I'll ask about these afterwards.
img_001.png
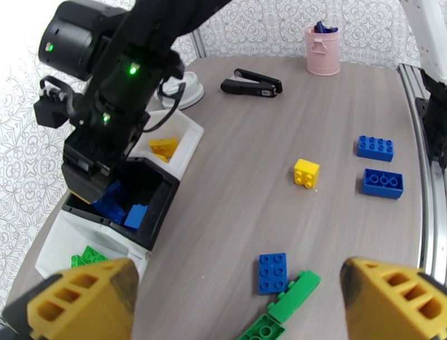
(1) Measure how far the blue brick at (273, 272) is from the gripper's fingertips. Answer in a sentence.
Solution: Distance is 17.2 cm.
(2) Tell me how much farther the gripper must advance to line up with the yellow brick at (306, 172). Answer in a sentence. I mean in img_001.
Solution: I'd say 21.1 cm.
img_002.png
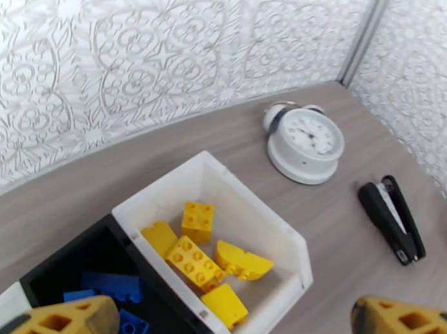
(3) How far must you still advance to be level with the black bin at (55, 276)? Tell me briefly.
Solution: 8.3 cm forward.
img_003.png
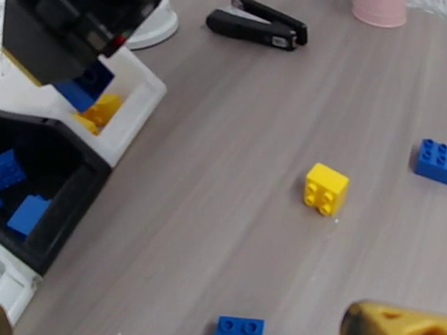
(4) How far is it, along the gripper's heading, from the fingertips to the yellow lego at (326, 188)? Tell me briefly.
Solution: 17.7 cm along the approach axis.
